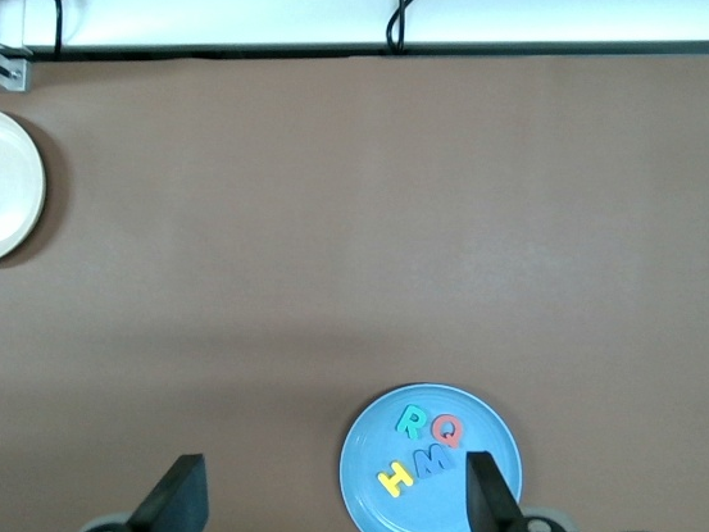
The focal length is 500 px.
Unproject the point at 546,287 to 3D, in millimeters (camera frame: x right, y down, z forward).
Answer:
(217, 25, 552)

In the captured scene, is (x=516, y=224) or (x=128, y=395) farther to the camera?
(x=128, y=395)

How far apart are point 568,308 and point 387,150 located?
274 mm

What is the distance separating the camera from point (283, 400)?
577mm

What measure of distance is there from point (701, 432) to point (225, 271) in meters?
0.568

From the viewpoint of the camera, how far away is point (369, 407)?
21.28 inches

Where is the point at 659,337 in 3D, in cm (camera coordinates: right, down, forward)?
(33.8, 8.0, 53.3)

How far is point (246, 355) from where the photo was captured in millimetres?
587

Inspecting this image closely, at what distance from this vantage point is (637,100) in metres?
0.557

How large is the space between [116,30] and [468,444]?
0.667 m

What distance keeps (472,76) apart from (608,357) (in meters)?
0.357

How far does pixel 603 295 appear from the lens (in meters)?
0.544

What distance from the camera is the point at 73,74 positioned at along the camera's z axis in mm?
640

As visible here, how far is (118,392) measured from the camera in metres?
0.602

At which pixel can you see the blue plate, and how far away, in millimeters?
(431,526), 540 millimeters

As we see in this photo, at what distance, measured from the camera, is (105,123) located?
24.81 inches

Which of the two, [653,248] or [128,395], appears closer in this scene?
[653,248]
